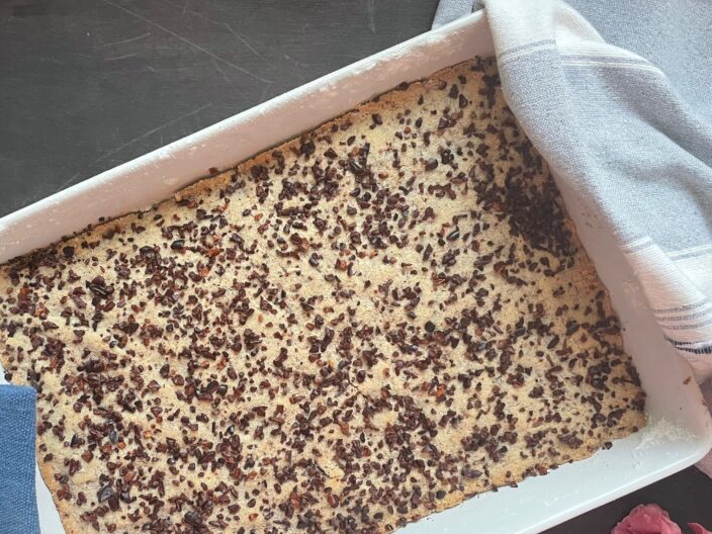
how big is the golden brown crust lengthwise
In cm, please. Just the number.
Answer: 29.8
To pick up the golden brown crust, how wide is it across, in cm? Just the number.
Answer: 20.2
